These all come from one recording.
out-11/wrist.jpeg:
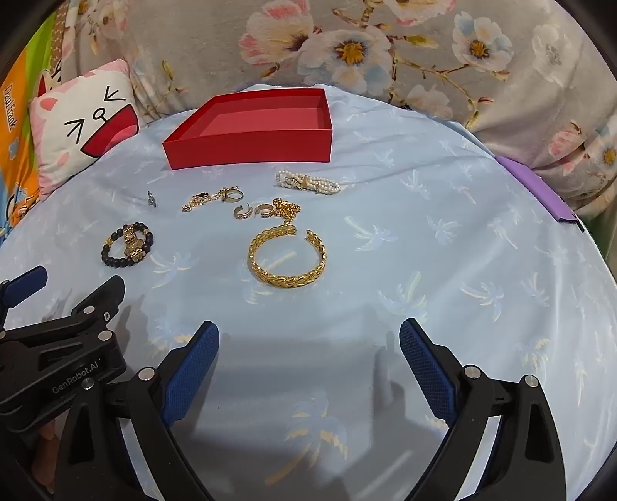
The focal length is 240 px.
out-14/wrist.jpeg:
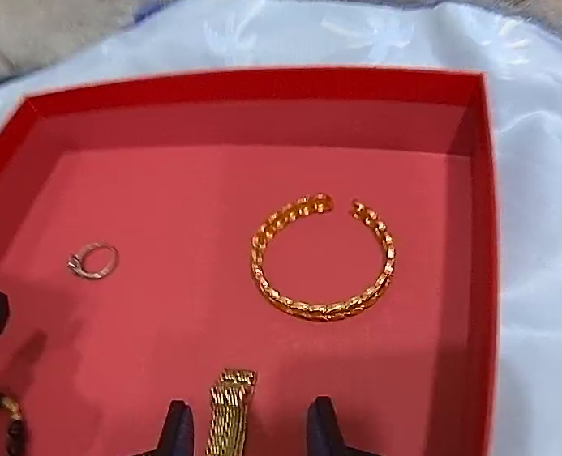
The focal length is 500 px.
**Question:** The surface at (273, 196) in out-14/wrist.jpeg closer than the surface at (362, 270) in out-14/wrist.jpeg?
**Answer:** no

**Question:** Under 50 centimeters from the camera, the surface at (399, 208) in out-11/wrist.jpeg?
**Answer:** yes

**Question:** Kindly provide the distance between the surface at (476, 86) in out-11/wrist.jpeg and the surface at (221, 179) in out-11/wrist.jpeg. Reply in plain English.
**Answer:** A straight line from the surface at (476, 86) in out-11/wrist.jpeg to the surface at (221, 179) in out-11/wrist.jpeg would be 60.3 centimeters long.

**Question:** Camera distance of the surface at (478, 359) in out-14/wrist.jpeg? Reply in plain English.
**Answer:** From the look of it, the surface at (478, 359) in out-14/wrist.jpeg is 14.4 centimeters from the camera.

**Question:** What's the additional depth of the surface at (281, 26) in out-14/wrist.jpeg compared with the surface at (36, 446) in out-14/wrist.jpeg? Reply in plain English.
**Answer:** The surface at (281, 26) in out-14/wrist.jpeg sits deeper in the scene than the surface at (36, 446) in out-14/wrist.jpeg, by 10.4 centimeters.

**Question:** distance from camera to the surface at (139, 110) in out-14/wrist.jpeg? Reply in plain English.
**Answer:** The z-distance from the camera to the surface at (139, 110) in out-14/wrist.jpeg is 25.2 centimeters.

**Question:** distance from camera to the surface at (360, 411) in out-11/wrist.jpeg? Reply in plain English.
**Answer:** From the lens, the surface at (360, 411) in out-11/wrist.jpeg is about 10.6 centimeters away.

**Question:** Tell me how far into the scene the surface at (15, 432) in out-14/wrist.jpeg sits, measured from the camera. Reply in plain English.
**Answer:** The z-distance from the camera to the surface at (15, 432) in out-14/wrist.jpeg is 17.8 centimeters.

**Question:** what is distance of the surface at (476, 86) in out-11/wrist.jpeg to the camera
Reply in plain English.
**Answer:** The surface at (476, 86) in out-11/wrist.jpeg appears at a camera distance of 35.0 centimeters.

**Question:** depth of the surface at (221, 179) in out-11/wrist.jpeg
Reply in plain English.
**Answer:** The image puts the surface at (221, 179) in out-11/wrist.jpeg at a depth of 27.1 centimeters.

